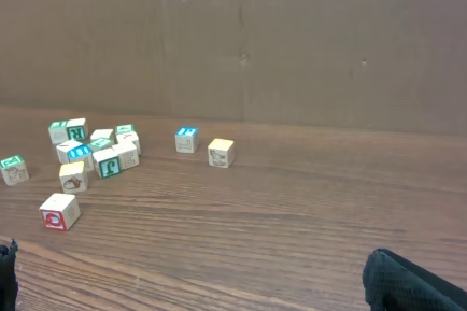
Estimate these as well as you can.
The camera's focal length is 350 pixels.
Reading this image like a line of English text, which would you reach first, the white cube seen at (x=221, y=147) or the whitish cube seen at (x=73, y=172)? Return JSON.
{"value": "the whitish cube"}
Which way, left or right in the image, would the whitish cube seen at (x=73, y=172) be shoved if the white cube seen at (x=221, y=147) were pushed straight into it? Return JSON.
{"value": "left"}
